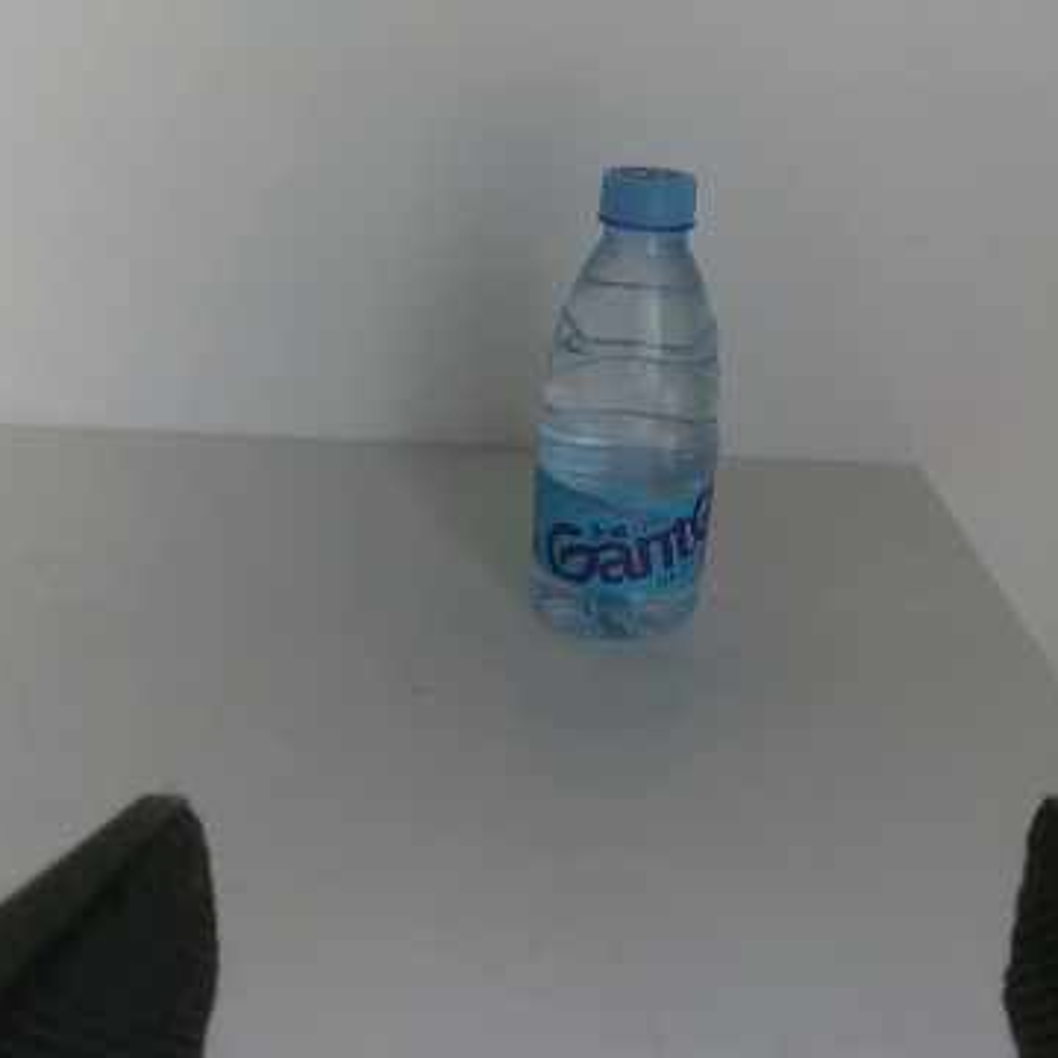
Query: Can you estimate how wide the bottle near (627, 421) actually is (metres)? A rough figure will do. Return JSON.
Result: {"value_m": 0.06}
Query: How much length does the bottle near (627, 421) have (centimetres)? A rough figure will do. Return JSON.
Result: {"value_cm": 17}
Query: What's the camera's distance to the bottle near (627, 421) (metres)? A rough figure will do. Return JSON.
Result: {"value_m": 0.47}
